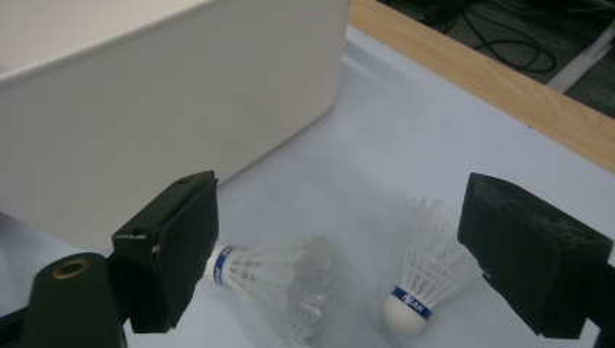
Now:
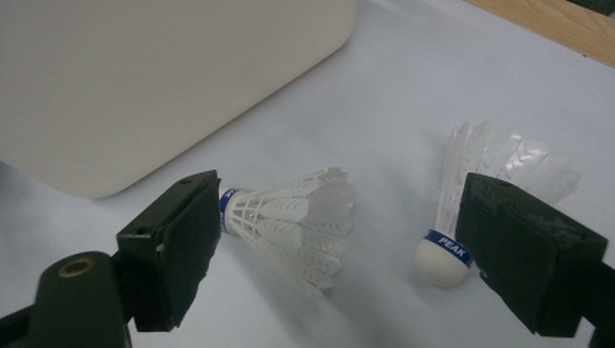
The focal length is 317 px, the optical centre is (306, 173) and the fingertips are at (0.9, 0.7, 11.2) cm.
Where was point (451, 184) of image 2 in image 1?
[413, 249]
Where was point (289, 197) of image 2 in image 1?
[278, 264]
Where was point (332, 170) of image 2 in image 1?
[315, 239]
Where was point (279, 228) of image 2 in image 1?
[268, 288]
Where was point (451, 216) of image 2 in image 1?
[413, 276]
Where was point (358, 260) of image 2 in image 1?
[336, 310]
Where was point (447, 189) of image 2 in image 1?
[409, 252]
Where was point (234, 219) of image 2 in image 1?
[229, 275]
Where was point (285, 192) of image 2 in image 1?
[274, 257]
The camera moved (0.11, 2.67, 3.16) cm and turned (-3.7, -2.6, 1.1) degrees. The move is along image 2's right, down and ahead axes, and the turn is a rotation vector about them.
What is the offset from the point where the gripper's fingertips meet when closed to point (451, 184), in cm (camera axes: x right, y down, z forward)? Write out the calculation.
Match in image 1: (413, 249)
Lens distortion: small
Without the rotation = (413, 249) rotated by (3.7, 2.6, -1.1) degrees = (429, 227)
Parallax in y = 227 - 184 = 43 px
Pixels from centre = 227 - 173 = 54 px
Depth = (focal length · move down - pixels from centre · move ahead) / parallax = (317 · 2.67 - 54 · 3.16) / 43 = (846.39 - 170.64) / 43 = 675.75 / 43 = 15.7 cm
Right of the camera = (x - centre x) · depth / focal length = (451 - 306) · 15.7 / 317 = 7.2 cm
Down from the camera = (y - centre y) · depth / focal length = (184 - 173) · 15.7 / 317 = 0.5 cm
From the fingertips = (right, down, depth) - fingertips = (7.2, 0.5, 15.7) - (0.9, 0.7, 11.2) = (6.3, -0.2, 4.5) cm
Between the fingers? no
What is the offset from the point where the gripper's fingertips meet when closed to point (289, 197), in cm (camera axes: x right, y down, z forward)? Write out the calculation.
Match in image 1: (278, 264)
Lens distortion: small
Without the rotation = (278, 264) rotated by (3.7, 2.6, -1.1) degrees = (294, 242)
Parallax in y = 242 - 197 = 45 px
Pixels from centre = 242 - 173 = 69 px
Depth = (focal length · move down - pixels from centre · move ahead) / parallax = (317 · 2.67 - 69 · 3.16) / 45 = (846.39 - 218.04) / 45 = 628.35 / 45 = 14.0 cm
Right of the camera = (x - centre x) · depth / focal length = (289 - 306) · 14.0 / 317 = -0.8 cm
Down from the camera = (y - centre y) · depth / focal length = (197 - 173) · 14.0 / 317 = 1.1 cm
From the fingertips = (right, down, depth) - fingertips = (-0.8, 1.1, 14.0) - (0.9, 0.7, 11.2) = (-1.7, 0.4, 2.8) cm
Between the fingers? no
